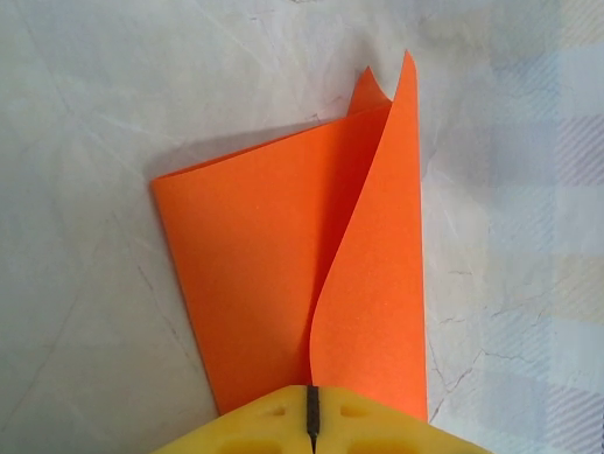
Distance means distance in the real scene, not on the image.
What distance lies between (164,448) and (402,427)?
36 mm

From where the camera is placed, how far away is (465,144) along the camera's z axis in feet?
0.551

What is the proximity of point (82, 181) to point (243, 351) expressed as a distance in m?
0.041

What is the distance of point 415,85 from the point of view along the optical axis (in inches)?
4.96

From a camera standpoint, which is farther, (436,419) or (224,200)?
(436,419)

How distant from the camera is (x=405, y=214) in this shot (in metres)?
0.121

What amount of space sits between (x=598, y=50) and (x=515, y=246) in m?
0.278

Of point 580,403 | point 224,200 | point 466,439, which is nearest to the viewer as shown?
point 224,200

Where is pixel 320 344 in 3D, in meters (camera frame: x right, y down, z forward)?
(0.004, 0.026, 0.099)

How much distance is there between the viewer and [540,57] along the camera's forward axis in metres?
0.245

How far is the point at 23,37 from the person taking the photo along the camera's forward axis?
58mm

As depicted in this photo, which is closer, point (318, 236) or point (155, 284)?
point (155, 284)

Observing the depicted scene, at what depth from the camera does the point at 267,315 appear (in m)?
0.088

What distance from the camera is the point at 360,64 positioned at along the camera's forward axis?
11.5 centimetres

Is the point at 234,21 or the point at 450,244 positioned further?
the point at 450,244

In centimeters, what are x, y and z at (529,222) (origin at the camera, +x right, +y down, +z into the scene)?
(12.0, -0.2, 23.7)

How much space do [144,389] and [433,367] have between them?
108 mm

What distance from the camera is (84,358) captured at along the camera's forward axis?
0.064 m

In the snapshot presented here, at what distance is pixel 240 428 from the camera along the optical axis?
0.071 m

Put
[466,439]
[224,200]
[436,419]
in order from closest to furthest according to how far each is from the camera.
[224,200] → [436,419] → [466,439]

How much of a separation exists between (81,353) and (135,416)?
0.047 feet

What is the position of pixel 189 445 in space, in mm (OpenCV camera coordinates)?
(-17, 32, 67)
